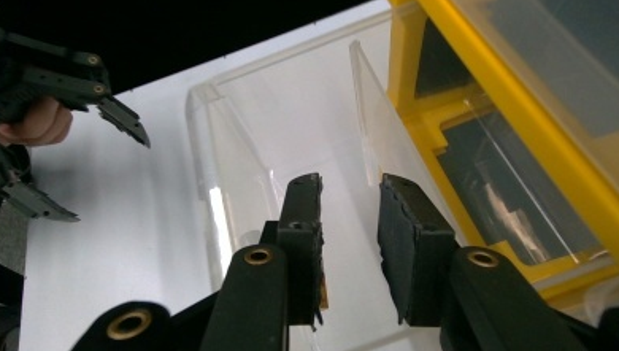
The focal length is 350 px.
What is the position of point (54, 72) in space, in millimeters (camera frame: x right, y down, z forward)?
(-173, -70, 236)

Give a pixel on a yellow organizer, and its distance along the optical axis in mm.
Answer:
(424, 81), 195 mm

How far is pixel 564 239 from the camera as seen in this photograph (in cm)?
16.7

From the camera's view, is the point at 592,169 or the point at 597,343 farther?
the point at 592,169

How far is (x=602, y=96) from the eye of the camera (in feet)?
0.27

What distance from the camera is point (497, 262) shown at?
0.218 ft

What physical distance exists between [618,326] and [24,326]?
1.389 ft

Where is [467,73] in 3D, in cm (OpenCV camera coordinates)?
(9.3, -6.0, 20.1)

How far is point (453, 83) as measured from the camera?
204 mm

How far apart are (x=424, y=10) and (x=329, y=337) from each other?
0.24 meters

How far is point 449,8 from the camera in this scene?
122 mm

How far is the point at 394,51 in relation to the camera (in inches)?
6.74

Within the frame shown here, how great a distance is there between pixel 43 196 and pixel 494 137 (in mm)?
281

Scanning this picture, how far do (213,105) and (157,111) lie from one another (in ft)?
1.00

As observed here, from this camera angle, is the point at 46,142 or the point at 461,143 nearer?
the point at 461,143

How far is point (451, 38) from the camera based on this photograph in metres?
0.13

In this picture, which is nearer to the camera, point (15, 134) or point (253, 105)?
point (253, 105)

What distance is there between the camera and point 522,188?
185mm
